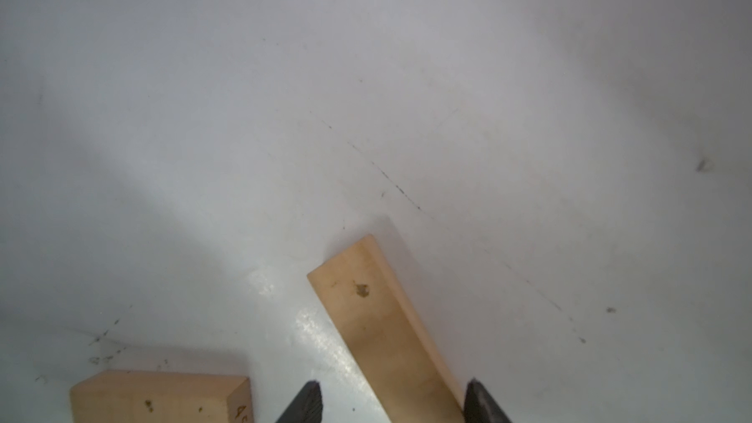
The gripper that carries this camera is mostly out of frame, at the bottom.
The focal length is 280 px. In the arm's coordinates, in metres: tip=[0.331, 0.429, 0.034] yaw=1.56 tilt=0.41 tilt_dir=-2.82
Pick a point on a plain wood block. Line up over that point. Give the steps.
Plain wood block: at (176, 413)
Going straight down, the gripper lands at: (391, 385)
Error right in the picture ≈ -0.087 m
Error up in the picture ≈ -0.018 m
Picture right, in the arm's axes = (cos(yaw), sin(yaw)) = (cos(1.56), sin(1.56)) = (0.011, 1.000)
Picture up, in the arm's axes = (-sin(yaw), cos(yaw)) = (-1.000, 0.011)
Move = error right × picture right + error up × picture up = -0.087 × (0.011, 1.000) + (-0.018) × (-1.000, 0.011) = (0.017, -0.087) m
Goal = tip + move = (0.331, 0.429) + (0.017, -0.087) = (0.348, 0.342) m
Distance to move = √(0.017² + (-0.087)²) = 0.089 m
Lined up to begin with (within 0.02 m)? 0.089 ≥ 0.02, so no
